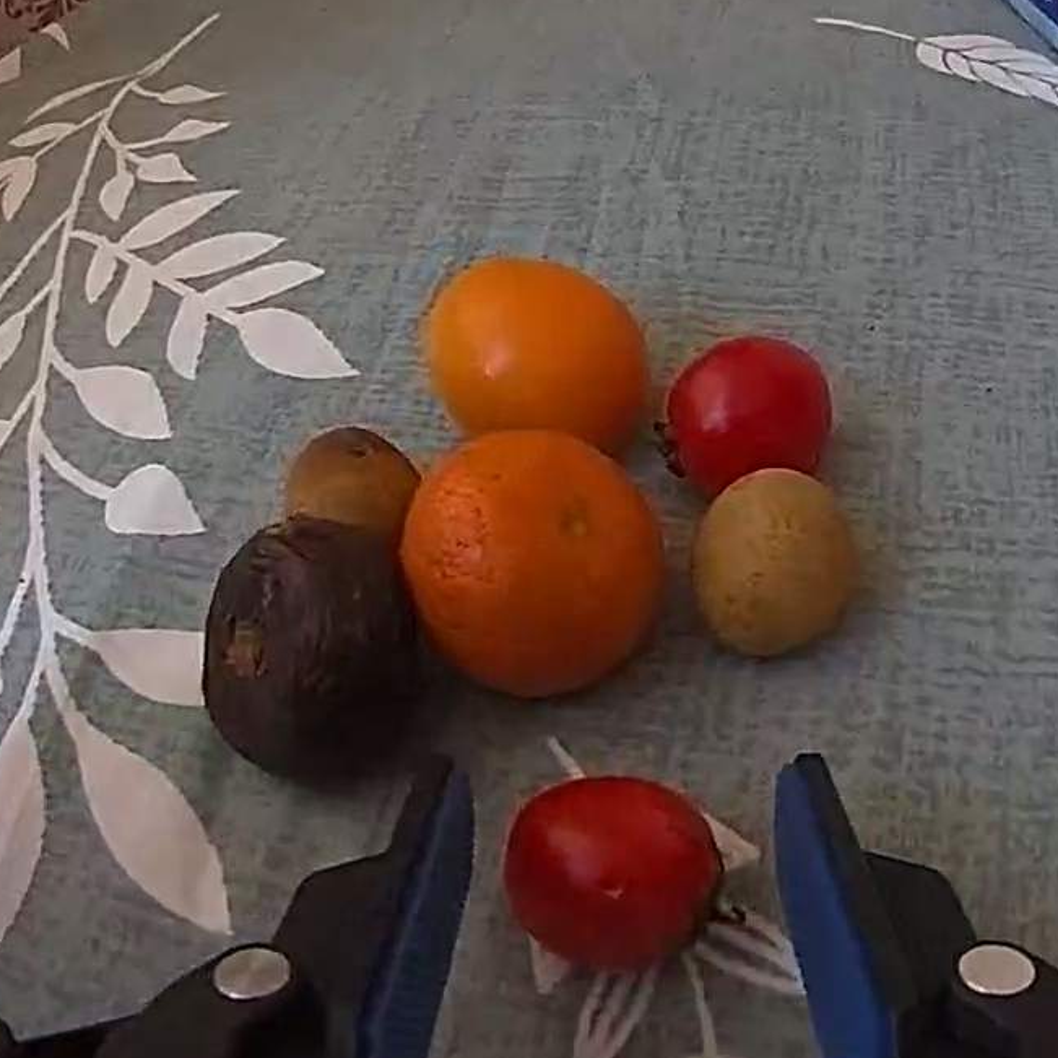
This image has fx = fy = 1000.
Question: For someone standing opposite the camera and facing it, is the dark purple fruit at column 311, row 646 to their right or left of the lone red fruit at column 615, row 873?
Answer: right

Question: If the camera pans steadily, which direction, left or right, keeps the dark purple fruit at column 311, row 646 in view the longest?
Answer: left

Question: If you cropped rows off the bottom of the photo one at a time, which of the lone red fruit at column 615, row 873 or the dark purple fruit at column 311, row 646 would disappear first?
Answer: the lone red fruit

